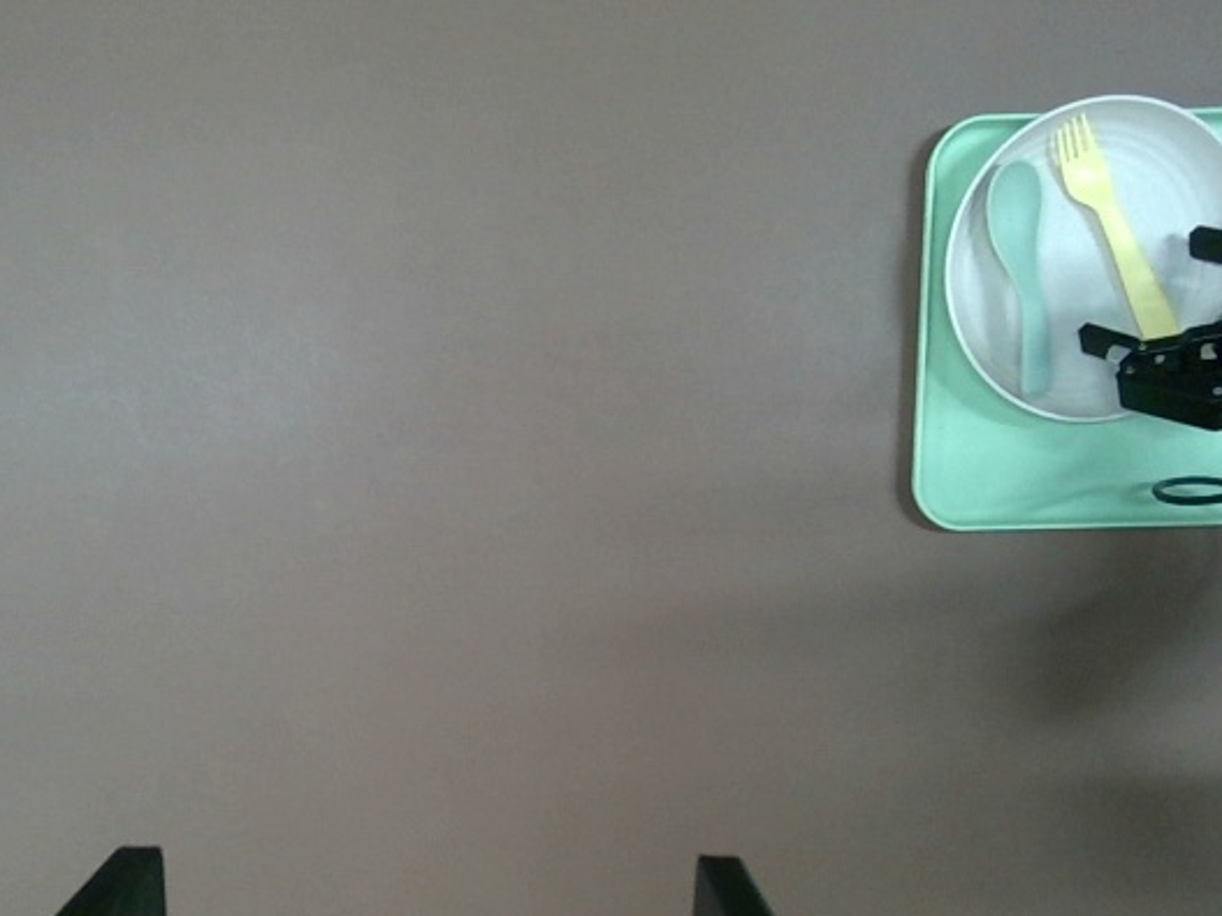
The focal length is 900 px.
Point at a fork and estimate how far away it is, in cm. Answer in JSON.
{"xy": [1079, 161], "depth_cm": 57.3}
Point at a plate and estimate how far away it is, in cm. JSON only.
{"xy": [1162, 151], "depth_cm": 56.8}
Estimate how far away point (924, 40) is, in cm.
56.8
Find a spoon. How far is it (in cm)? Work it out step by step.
Pixel: (1014, 207)
Edges: (1011, 163), (1024, 395)
Size in the image = sqrt((1024 - 1011)**2 + (395 - 163)**2) = 232 px
True size ~ 14.9 cm
Distance from the camera = focal length * true size / size in the image = 900 * 14.9 / 232 = 57.8 cm
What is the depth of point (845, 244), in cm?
58.7
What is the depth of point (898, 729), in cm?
63.4
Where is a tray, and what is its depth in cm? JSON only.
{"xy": [998, 464], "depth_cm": 60.4}
